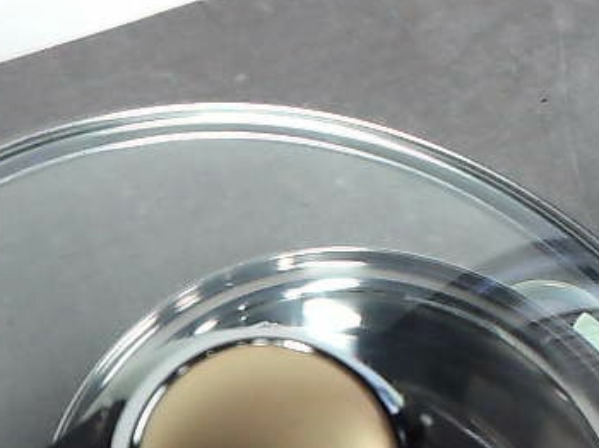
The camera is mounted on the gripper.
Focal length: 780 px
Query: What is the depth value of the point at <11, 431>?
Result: 0.440 m
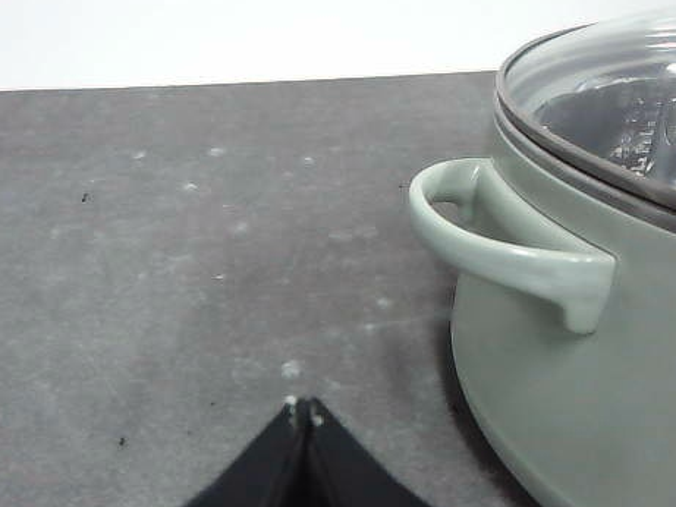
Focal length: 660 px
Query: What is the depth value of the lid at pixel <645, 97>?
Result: 0.312 m
